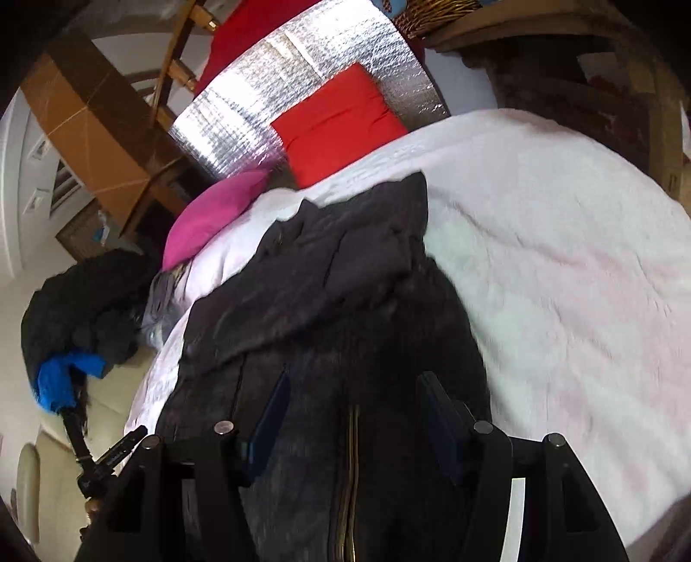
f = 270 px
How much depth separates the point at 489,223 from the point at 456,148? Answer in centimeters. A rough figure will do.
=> 15 cm
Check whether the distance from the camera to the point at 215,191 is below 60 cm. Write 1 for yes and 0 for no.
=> 0
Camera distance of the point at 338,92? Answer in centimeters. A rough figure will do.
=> 68 cm
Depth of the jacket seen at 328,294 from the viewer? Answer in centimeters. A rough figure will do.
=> 26 cm
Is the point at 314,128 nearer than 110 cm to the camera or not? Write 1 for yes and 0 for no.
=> 1
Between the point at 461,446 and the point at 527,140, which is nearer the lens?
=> The point at 461,446
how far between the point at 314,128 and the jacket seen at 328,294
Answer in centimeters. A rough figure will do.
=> 75 cm
